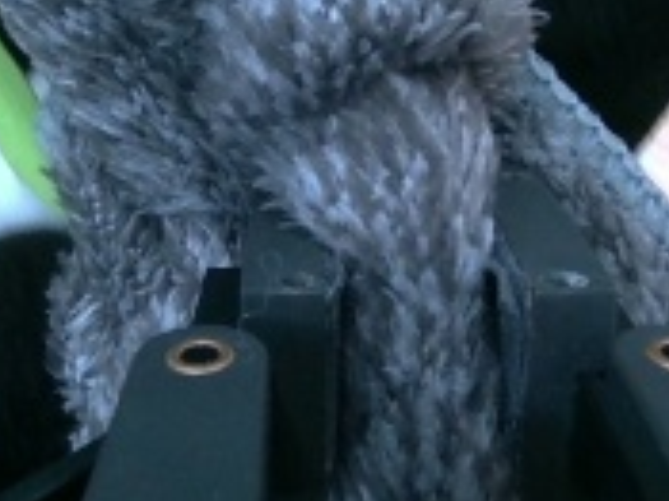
- What's the camera depth reading for the point at (563, 66)?
1: 22 centimeters 2: 10 centimeters
- 2
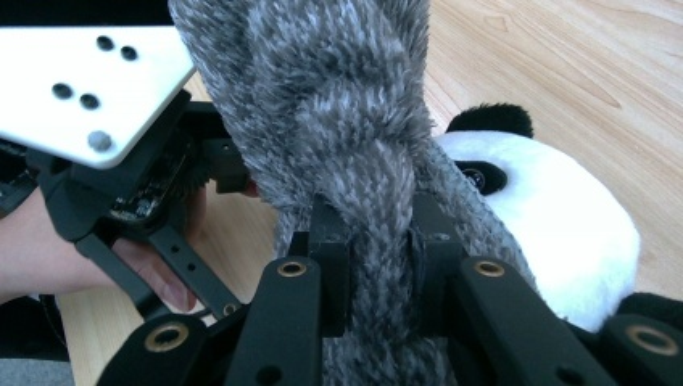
- What's the camera depth reading for the point at (81, 171)?
1: 13 centimeters 2: 24 centimeters 3: 7 centimeters
- 1
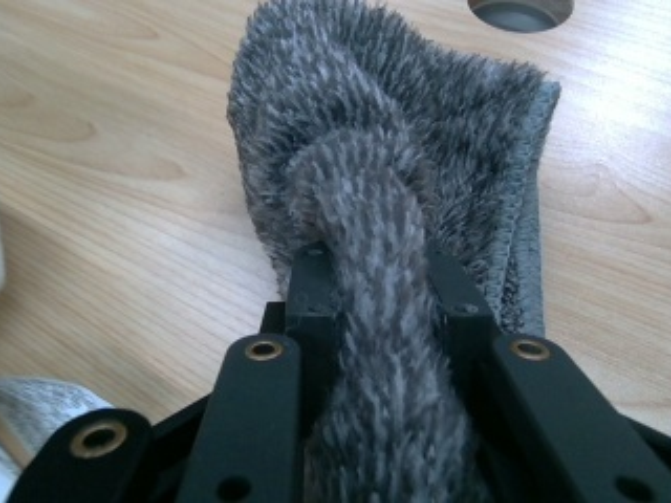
- What's the camera depth reading for the cloth at (382, 210)?
1: 8 centimeters 2: 3 centimeters 3: 5 centimeters 4: 14 centimeters
- 1
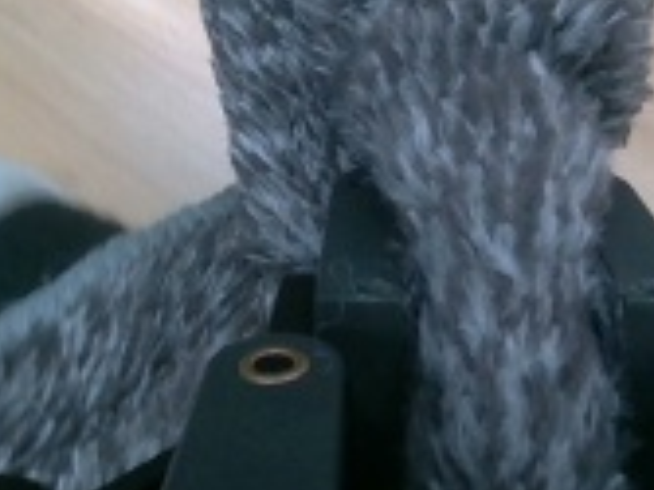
- What's the camera depth reading for the grey cloth at (460, 103)?
1: 8 centimeters 2: 1 centimeter 3: 4 centimeters 4: 2 centimeters
- 1
